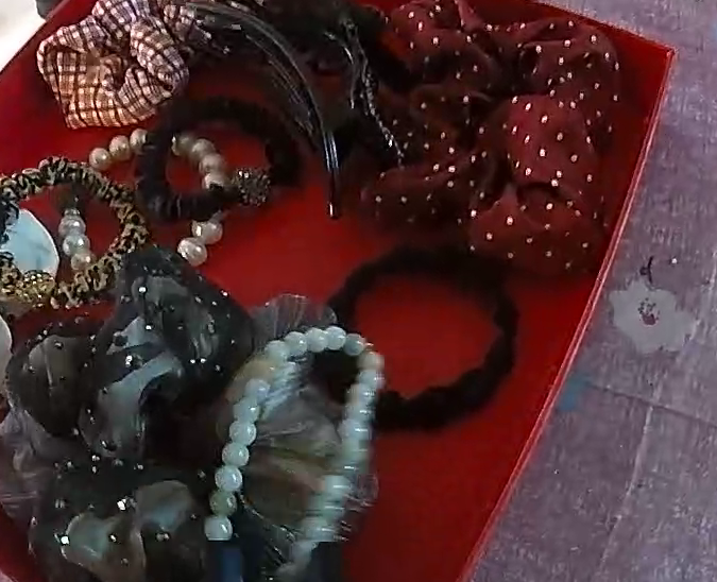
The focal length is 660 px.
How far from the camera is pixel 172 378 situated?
0.14m

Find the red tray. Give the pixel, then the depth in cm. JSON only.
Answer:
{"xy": [445, 509], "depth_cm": 16.1}

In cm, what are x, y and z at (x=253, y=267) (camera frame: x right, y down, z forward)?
(-3.2, -0.8, 20.2)

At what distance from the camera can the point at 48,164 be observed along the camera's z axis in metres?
0.21

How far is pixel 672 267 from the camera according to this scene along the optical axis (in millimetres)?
190

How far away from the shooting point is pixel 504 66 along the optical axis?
0.19 metres

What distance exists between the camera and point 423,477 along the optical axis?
166mm

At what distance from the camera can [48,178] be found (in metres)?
0.21

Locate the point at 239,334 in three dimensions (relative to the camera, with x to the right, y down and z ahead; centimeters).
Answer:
(-2.9, 1.0, 15.7)

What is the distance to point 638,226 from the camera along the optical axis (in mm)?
199

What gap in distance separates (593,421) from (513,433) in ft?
0.08

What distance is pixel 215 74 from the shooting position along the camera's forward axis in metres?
0.24

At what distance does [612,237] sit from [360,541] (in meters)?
0.10

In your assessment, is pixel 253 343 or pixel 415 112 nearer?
pixel 253 343

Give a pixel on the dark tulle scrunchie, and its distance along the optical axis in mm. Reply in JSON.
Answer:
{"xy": [126, 392], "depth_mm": 133}

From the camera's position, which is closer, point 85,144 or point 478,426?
point 478,426

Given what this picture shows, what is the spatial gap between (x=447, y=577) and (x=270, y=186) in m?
0.13

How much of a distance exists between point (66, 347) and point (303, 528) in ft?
0.23

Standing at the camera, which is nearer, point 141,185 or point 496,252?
point 496,252
